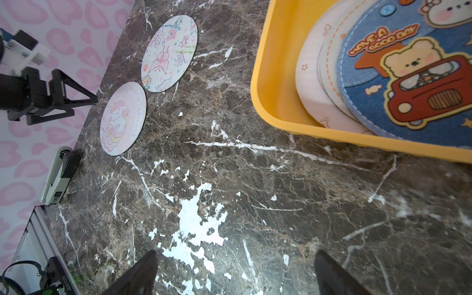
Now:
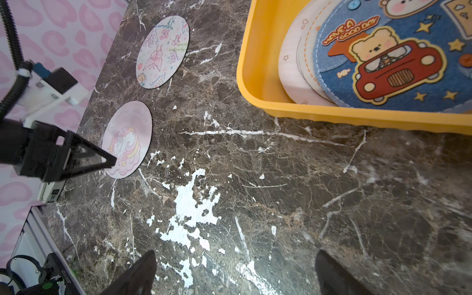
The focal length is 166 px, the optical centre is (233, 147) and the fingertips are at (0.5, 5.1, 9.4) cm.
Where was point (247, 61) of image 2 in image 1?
[263, 72]
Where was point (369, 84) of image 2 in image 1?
[404, 104]
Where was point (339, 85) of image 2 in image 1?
[367, 103]
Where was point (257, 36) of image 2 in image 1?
[273, 43]
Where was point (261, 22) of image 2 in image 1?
[278, 27]
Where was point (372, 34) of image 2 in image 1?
[410, 45]
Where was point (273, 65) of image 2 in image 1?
[290, 75]
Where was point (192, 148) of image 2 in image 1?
[197, 160]
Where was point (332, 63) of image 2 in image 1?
[360, 77]
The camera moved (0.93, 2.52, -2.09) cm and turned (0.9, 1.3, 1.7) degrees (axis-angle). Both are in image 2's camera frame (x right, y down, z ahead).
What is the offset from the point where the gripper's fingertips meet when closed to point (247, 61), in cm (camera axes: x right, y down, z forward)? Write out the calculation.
Match in image 1: (263, 72)
Lens distortion: small, but non-square pixels can throw off triangulation
Depth ~ 21.7 cm
Right of the camera ~ 1.9 cm
Down from the camera ~ -10.5 cm
Offset = (right, down, depth) - fingertips = (1.9, -10.5, 21.7) - (0.5, 5.1, 9.4) = (1.4, -15.6, 12.3) cm
Is that point where the fingertips would close? no
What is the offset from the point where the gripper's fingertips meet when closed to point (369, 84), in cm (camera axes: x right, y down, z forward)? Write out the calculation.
Match in image 1: (404, 104)
Lens distortion: small
With the camera's turn undone = (404, 104) rotated by (-0.9, -1.3, -1.7) degrees = (394, 103)
Parallax in x = 394 - 369 = 25 px
Pixels from centre = 394 - 233 = 161 px
Depth = (focal length * move right - pixels from centre * move ahead) / parallax = (166 * 0.93 - 161 * (-2.09)) / 25 = (154.38 - (-336.49)) / 25 = 490.87 / 25 = 19.6 cm
Right of the camera ~ 16.1 cm
Down from the camera ~ -7.0 cm
Offset = (right, down, depth) - fingertips = (16.1, -7.0, 19.6) - (0.5, 5.1, 9.4) = (15.6, -12.1, 10.2) cm
Is that point where the fingertips would close? no
